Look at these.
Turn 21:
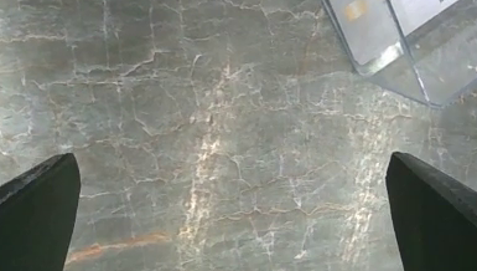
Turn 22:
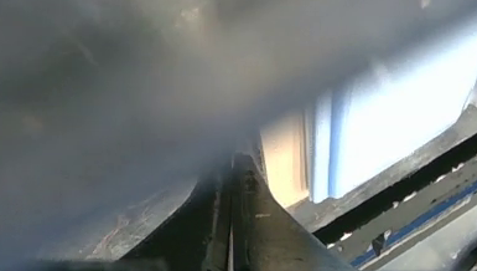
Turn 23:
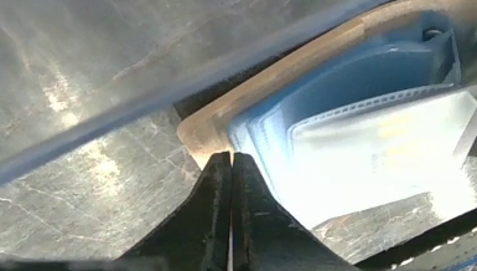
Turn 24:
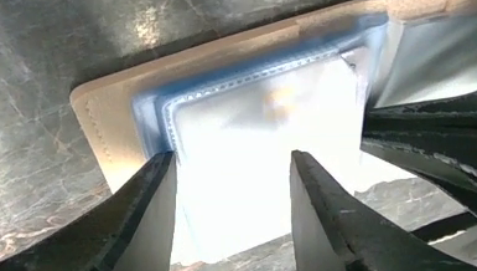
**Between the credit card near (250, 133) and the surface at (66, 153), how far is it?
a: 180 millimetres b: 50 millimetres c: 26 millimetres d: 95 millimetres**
b

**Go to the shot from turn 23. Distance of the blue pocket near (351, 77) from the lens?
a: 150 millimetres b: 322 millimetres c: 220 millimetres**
a

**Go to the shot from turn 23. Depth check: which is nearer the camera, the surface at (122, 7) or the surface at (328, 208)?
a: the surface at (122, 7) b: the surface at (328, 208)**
a

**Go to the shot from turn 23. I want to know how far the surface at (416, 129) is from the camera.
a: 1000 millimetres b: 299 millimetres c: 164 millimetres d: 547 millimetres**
c

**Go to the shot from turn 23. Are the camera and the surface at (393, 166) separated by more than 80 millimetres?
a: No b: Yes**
b

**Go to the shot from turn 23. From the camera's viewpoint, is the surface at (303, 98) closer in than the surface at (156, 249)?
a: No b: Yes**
a

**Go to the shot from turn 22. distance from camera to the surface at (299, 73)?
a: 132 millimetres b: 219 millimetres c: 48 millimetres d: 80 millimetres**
a

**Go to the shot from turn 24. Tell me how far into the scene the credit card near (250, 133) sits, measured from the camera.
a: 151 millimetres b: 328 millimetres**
a

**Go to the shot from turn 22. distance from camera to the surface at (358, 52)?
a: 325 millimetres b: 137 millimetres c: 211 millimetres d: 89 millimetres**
b

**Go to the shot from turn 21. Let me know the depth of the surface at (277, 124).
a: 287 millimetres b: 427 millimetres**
a

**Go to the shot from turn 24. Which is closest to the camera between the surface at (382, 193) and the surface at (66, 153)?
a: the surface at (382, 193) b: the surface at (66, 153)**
b

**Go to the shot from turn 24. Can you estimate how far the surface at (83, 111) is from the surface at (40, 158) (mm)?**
21 millimetres

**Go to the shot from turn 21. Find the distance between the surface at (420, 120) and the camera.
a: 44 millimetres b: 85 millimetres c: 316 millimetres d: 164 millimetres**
c

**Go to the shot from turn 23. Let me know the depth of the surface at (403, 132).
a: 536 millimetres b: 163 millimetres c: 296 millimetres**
b

